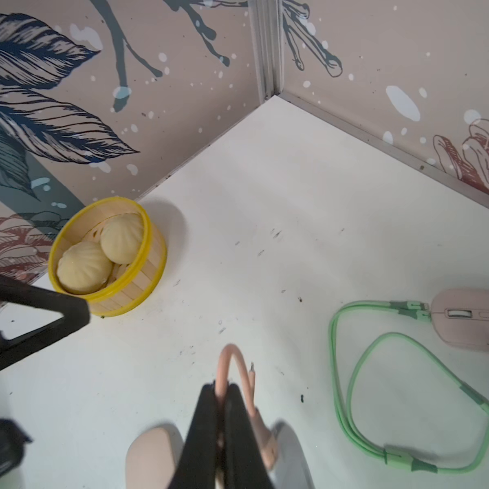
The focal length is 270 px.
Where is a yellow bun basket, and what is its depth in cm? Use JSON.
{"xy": [133, 279], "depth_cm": 37.6}
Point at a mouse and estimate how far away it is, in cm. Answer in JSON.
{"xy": [481, 320], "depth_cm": 27.3}
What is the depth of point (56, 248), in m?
0.418
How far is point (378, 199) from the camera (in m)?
0.400
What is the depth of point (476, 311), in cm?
27.8
